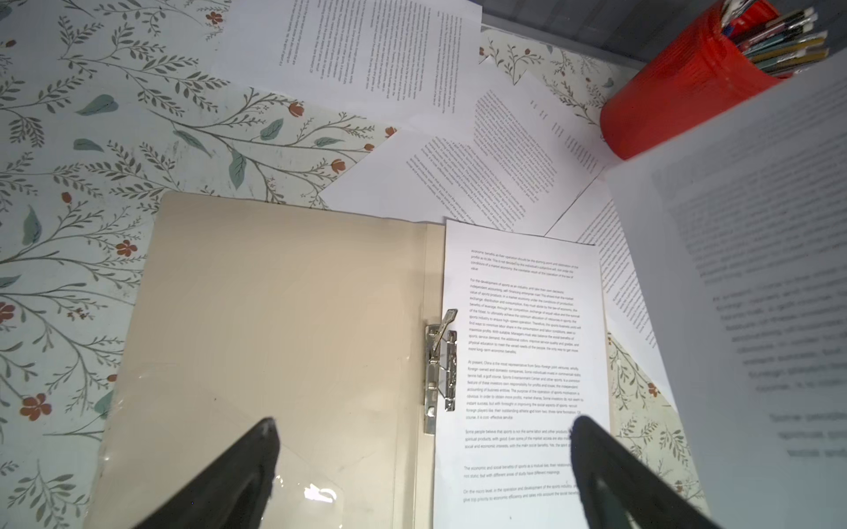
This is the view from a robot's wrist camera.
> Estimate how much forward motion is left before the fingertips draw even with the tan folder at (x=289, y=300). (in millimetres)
approx. 183 millimetres
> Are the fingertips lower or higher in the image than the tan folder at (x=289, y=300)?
lower
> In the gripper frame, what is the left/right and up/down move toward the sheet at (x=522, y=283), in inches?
4.7 inches to the right / 3.5 inches down
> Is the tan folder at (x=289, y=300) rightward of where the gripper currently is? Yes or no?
no
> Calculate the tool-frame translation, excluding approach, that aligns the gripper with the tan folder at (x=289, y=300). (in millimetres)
127 millimetres to the left / 70 millimetres down
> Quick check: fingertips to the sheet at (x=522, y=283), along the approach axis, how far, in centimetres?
approx. 24.2 centimetres
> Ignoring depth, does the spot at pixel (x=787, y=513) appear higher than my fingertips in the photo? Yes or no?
no
